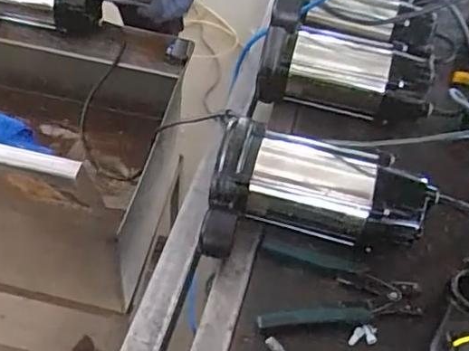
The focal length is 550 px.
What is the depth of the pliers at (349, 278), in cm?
61.0
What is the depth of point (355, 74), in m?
0.732
